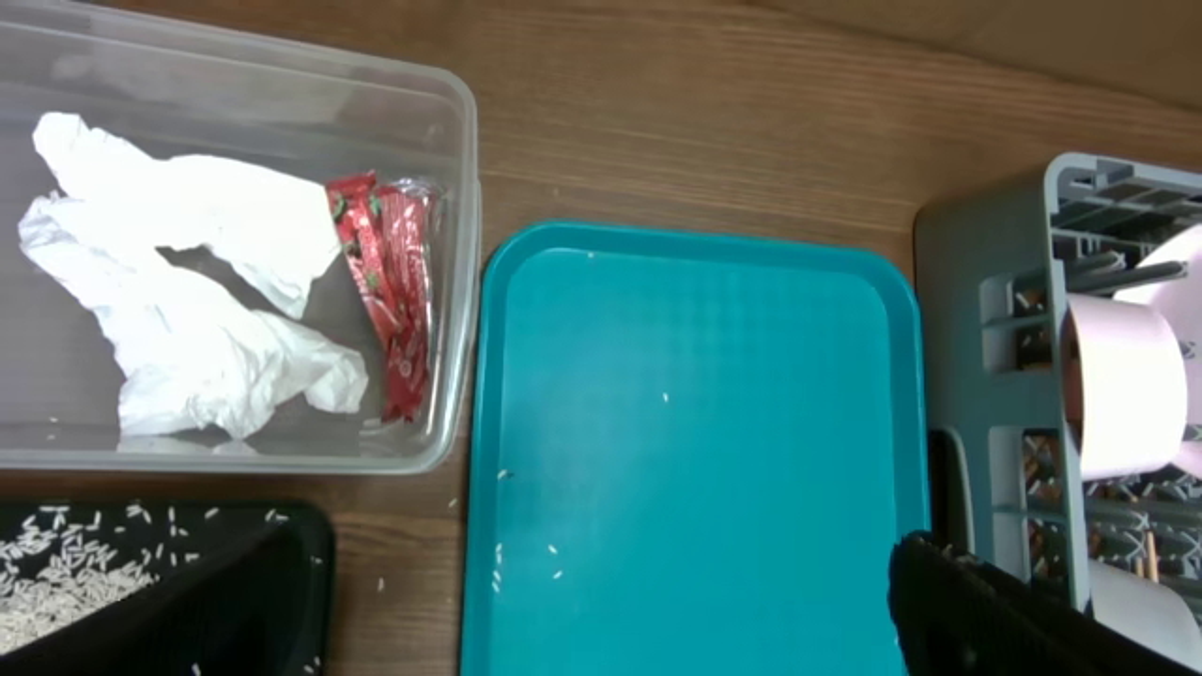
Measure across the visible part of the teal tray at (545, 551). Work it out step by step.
Physical size ≈ 30.0 cm
Edge pixels: (472, 446), (926, 470)
Size in pixels = √((926 − 472)² + (470 − 446)²) = 455 px
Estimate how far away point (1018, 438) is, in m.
0.36
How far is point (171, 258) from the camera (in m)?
0.32
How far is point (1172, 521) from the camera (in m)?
0.45
